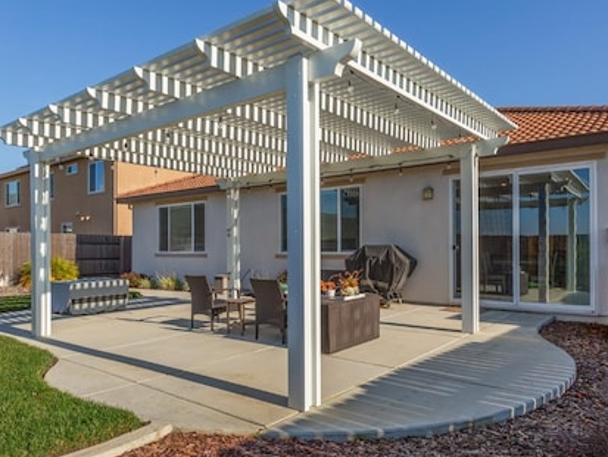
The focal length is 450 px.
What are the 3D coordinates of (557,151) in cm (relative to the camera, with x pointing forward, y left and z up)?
(794, -447, 136)

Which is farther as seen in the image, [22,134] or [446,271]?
[446,271]

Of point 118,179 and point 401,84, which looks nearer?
point 401,84

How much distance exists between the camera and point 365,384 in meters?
4.46

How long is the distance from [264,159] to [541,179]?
18.0 ft

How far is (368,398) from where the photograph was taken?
4044 millimetres

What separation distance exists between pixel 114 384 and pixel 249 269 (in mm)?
8392

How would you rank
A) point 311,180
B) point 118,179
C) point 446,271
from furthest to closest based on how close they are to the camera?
1. point 118,179
2. point 446,271
3. point 311,180

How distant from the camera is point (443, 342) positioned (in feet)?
20.2

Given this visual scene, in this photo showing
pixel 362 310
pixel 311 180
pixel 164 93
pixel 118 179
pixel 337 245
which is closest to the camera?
pixel 311 180

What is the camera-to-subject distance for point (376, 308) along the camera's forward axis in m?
6.45

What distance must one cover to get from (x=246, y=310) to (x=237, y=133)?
368 centimetres

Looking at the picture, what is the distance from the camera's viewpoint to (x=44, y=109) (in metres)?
6.05

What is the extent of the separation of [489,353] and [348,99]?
3.77 m

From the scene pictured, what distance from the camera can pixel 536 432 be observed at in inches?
132

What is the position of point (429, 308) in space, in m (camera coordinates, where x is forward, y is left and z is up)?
(9.11, -2.56, -1.64)

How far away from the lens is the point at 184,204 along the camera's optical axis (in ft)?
49.0

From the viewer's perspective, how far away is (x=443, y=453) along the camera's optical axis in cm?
303

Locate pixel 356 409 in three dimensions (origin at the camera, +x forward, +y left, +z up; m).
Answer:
(3.80, -0.46, -1.55)

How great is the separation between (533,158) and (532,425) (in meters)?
6.02

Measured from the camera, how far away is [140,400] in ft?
13.5

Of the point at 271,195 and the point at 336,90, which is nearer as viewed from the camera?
the point at 336,90

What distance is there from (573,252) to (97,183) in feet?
63.7
